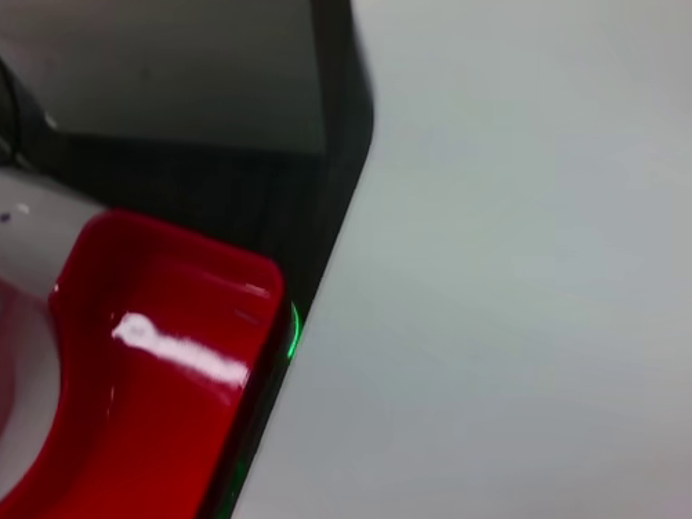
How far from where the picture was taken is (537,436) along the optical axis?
20.3 cm

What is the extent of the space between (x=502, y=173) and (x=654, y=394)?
69 mm

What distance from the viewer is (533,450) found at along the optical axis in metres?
0.202

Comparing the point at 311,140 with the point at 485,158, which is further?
the point at 311,140

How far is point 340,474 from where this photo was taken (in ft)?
0.665

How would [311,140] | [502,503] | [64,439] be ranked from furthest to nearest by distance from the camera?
[311,140] → [64,439] → [502,503]

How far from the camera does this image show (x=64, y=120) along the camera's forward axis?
3.065 feet

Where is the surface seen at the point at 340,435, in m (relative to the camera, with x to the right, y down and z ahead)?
(-0.001, 0.043, 0.205)

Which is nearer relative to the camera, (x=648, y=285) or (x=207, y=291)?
(x=648, y=285)

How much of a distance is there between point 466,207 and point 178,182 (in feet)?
2.438

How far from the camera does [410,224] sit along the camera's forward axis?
22.0 centimetres

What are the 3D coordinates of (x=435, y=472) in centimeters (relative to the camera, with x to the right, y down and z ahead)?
(2.2, 5.2, 20.2)

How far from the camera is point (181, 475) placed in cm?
70.0

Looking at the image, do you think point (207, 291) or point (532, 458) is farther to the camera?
point (207, 291)

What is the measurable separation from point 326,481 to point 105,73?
0.695 meters

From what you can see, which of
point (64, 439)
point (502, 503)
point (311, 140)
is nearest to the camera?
point (502, 503)

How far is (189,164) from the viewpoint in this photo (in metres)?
0.931

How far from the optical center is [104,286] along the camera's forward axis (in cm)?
71.0

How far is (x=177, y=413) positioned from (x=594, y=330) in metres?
0.556

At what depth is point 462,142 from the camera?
0.741ft

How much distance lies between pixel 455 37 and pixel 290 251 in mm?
665

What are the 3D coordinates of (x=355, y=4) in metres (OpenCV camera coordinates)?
(0.003, -0.073, 0.240)

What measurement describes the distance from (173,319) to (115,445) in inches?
4.44
